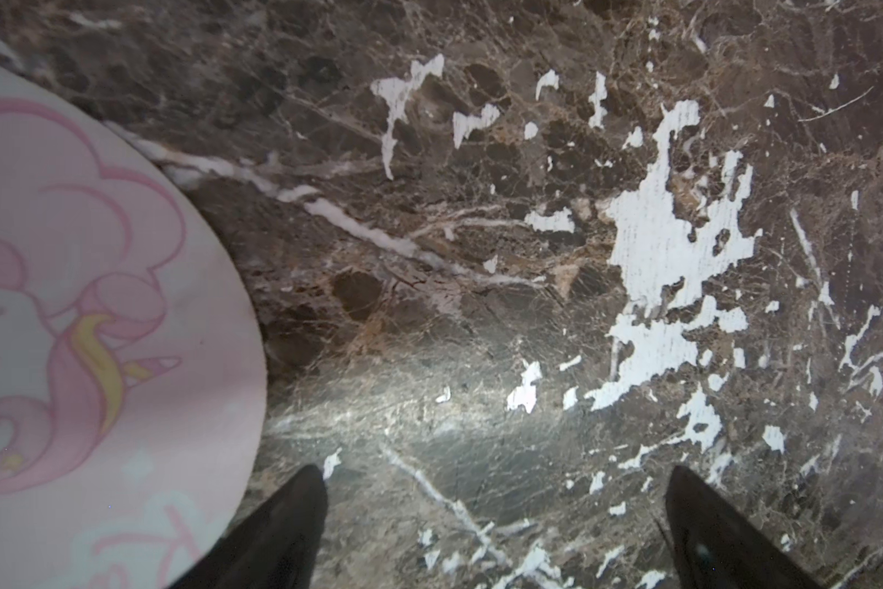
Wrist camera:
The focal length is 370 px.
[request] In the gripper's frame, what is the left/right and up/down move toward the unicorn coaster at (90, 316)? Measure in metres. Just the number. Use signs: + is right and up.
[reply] (-0.115, 0.031)
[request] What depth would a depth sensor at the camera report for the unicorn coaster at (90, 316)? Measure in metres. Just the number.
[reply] 0.105
